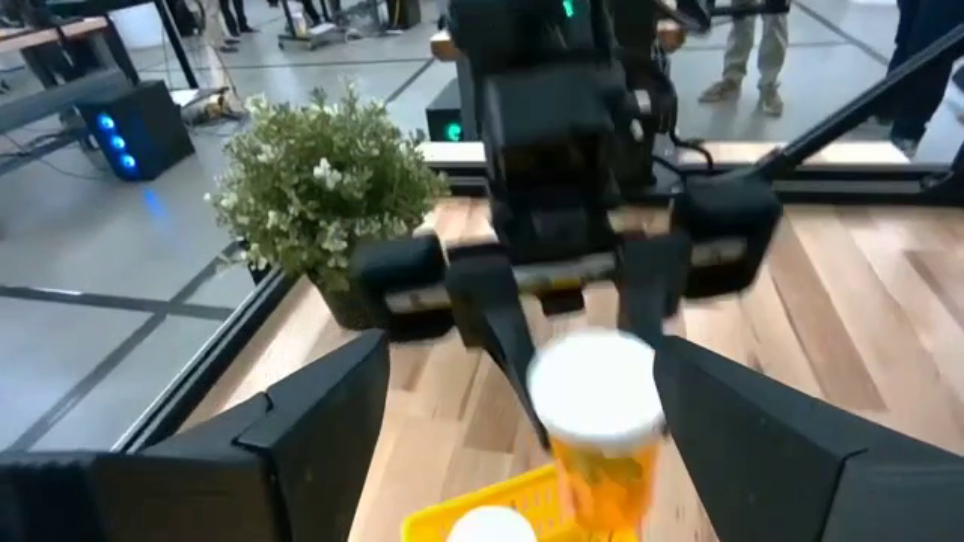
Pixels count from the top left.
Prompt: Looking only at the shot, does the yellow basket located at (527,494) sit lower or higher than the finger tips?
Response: In the shot, the yellow basket located at (527,494) appears lower than the finger tips.

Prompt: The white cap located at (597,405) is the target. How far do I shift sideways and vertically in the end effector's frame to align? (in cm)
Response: It's 2.3 centimetres right and 3.2 centimetres down.

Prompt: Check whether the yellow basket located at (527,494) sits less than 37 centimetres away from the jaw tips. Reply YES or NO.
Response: YES

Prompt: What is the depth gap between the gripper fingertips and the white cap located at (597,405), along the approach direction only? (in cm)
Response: 2.8 centimetres along the approach axis.

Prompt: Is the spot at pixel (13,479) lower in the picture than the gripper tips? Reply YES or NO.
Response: YES.

